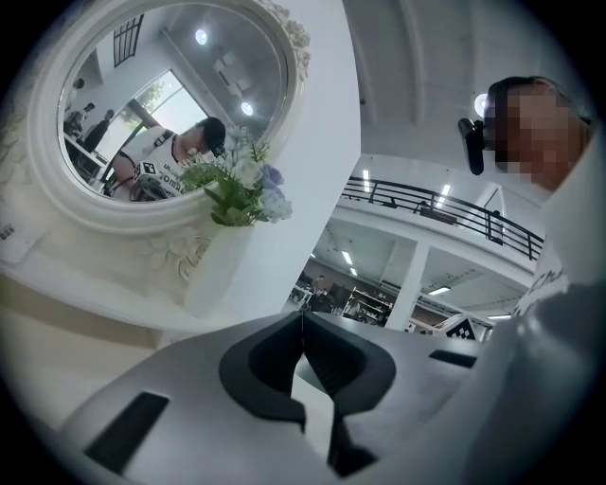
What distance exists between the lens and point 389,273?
12.622 feet

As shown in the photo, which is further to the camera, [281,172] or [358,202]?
[358,202]

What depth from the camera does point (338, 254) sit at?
14.967 feet

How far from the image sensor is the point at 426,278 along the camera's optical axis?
2927mm

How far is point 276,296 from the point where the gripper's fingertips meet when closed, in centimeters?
63.7

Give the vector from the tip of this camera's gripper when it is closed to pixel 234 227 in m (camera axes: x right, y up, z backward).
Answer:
(-0.127, 0.079, -0.133)

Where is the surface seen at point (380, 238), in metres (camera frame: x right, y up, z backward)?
(1.600, 0.079, -2.664)

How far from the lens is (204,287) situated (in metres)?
0.215

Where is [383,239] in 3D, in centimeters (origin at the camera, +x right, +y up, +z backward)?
(163.9, 5.9, -262.0)

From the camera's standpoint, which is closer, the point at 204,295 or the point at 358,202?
the point at 204,295

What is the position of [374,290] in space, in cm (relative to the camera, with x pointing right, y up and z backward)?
(238.1, -155.9, -419.1)

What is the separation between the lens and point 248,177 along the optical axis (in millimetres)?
173

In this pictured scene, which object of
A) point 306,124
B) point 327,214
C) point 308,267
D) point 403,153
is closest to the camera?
point 306,124

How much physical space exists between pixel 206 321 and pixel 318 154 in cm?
71.0

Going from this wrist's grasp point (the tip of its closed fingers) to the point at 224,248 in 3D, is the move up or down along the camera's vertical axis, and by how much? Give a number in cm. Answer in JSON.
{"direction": "up", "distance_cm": 4.2}

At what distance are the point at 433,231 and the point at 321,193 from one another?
2469 mm

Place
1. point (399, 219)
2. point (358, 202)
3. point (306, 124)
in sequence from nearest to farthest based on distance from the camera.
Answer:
1. point (306, 124)
2. point (399, 219)
3. point (358, 202)

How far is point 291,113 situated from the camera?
0.327 m

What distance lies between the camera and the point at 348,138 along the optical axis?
755 millimetres

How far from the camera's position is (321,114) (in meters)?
0.494

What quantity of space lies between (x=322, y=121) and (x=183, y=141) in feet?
1.859

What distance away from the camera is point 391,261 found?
10.716 ft

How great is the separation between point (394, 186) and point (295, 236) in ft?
10.668

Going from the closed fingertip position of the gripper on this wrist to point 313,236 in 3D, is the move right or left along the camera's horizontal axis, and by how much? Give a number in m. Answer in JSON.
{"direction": "right", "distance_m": 0.066}

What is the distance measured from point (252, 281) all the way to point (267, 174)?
444 mm

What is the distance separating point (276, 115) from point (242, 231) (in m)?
0.331

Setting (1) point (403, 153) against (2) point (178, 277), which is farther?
(1) point (403, 153)
